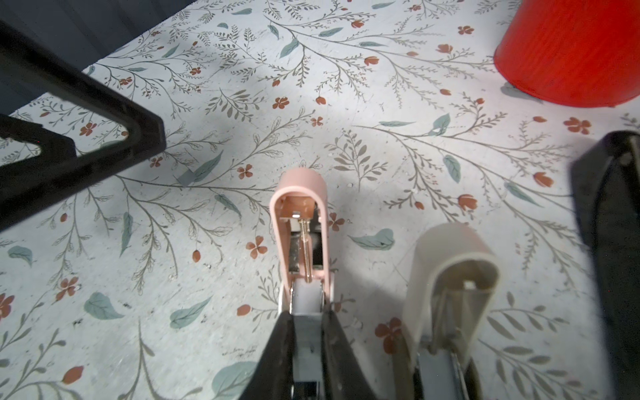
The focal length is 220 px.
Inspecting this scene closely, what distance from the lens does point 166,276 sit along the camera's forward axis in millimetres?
149

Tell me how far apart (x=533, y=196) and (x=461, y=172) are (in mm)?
42

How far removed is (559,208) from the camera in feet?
0.457

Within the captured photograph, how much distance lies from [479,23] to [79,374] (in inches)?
17.00

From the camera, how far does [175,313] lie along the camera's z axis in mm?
137

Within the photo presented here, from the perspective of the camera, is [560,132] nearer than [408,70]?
Yes

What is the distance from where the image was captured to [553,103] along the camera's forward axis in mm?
179

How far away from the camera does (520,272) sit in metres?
0.125

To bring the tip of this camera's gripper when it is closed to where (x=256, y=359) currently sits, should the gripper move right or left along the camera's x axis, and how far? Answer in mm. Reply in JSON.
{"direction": "left", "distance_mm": 27}

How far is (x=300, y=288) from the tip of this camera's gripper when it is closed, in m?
0.014

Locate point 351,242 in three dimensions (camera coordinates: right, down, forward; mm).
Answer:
(28, 29, 145)

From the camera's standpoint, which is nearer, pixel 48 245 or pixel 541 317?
pixel 541 317

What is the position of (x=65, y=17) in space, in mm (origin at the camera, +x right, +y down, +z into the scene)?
(-335, -229, 309)

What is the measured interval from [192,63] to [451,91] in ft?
0.945

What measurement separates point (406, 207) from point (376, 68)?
0.488 feet

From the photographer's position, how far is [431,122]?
18.5cm

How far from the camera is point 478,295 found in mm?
75

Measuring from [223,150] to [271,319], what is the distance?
0.135 meters

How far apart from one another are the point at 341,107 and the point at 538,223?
159 millimetres

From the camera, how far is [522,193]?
0.146 meters

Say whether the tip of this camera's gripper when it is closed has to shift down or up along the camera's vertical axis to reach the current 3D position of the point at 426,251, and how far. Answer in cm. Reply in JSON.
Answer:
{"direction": "up", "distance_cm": 3.3}

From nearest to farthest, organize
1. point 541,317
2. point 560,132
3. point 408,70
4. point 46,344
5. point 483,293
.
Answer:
point 483,293 → point 541,317 → point 46,344 → point 560,132 → point 408,70

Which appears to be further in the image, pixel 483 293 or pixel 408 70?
pixel 408 70

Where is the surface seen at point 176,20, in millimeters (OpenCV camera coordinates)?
(-201, -249, 343)

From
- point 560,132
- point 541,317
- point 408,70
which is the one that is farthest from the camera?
point 408,70

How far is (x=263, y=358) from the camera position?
68 mm

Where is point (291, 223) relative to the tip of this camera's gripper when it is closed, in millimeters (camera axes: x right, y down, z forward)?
(-7, -38, 6)
